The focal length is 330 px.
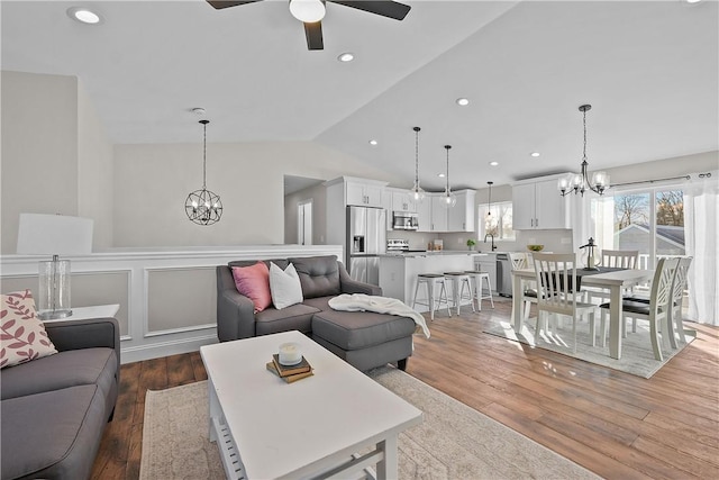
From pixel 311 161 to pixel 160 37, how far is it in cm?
395

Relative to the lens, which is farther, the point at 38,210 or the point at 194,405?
the point at 38,210

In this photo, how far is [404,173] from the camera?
283 inches

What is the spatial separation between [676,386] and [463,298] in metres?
3.22

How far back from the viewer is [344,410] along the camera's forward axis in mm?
1294

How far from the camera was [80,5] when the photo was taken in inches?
79.1

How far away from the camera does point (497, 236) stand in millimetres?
7223

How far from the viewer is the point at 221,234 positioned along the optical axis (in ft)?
17.5

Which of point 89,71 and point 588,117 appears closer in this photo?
point 89,71

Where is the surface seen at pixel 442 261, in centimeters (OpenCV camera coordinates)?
(136, 35, 538)

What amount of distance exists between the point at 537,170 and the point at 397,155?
8.42 feet

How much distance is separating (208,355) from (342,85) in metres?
3.13

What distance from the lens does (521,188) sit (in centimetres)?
631

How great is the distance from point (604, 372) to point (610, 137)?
10.8 feet

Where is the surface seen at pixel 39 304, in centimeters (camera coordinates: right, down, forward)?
(-234, 47, 240)

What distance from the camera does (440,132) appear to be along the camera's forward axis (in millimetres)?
5125

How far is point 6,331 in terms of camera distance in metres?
1.75

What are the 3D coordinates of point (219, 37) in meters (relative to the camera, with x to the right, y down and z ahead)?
(-1.08, -1.56, 2.53)

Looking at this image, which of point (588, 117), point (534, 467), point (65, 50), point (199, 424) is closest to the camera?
point (534, 467)

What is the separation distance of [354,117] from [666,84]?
12.2 ft

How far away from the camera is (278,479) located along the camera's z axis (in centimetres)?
95

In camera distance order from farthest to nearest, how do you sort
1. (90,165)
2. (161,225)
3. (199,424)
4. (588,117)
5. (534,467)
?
1. (161,225)
2. (588,117)
3. (90,165)
4. (199,424)
5. (534,467)

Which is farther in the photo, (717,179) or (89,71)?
(717,179)
